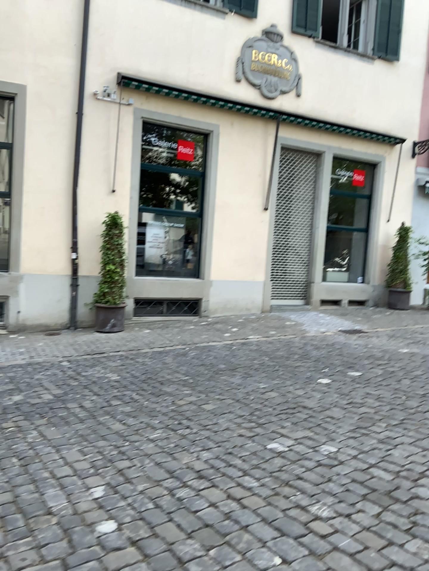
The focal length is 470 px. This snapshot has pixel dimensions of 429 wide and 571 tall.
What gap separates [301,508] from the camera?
253 centimetres

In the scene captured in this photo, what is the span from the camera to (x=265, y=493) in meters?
2.70

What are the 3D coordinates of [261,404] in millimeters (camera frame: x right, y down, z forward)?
(425, 1109, 4367)

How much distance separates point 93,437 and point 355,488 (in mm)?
1951

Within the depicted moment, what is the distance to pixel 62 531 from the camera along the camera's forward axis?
2.37 metres

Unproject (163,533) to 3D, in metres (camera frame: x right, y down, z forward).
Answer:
(-0.26, 1.23, 2.33)

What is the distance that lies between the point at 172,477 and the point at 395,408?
2.26m

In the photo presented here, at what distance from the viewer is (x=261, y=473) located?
2.96 metres

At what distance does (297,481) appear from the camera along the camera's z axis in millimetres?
2832

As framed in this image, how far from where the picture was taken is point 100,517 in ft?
8.14

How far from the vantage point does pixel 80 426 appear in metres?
3.87

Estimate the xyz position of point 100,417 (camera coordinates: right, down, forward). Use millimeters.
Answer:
(-992, 1153, 4082)

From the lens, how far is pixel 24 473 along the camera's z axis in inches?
119

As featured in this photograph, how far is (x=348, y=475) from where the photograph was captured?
291 centimetres
